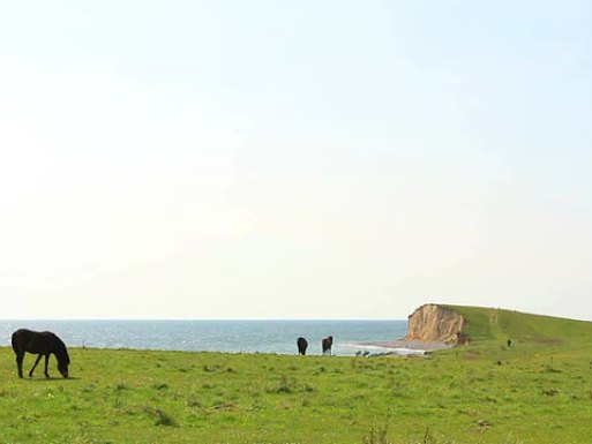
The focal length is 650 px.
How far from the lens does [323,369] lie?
137 feet

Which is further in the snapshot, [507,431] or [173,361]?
[173,361]

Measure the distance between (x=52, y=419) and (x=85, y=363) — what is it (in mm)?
17500

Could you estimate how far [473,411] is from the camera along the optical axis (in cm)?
2748

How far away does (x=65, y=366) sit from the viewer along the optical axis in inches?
1292

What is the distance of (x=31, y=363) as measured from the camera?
1480 inches

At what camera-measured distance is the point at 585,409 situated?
28938mm

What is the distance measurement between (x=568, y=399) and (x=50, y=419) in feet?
76.2

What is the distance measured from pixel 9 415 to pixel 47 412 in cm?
132

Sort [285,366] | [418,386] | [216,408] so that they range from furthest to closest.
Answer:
[285,366] → [418,386] → [216,408]

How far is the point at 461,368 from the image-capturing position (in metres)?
46.2

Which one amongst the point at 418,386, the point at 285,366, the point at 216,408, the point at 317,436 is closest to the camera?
the point at 317,436

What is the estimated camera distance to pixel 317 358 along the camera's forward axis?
5177cm

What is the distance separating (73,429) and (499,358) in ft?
158

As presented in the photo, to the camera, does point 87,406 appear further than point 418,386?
No

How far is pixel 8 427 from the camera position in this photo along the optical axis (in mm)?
20779

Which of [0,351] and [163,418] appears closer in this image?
[163,418]

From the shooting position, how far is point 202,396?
93.9 feet

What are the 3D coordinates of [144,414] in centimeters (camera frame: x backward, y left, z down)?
(-2377, 561, 715)

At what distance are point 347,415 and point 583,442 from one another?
330 inches

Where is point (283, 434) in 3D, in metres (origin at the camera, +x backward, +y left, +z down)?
(-21.89, 0.44, 7.18)

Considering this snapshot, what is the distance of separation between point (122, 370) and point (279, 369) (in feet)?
32.5

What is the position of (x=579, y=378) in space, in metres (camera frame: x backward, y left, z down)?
(-40.46, -17.31, 9.59)
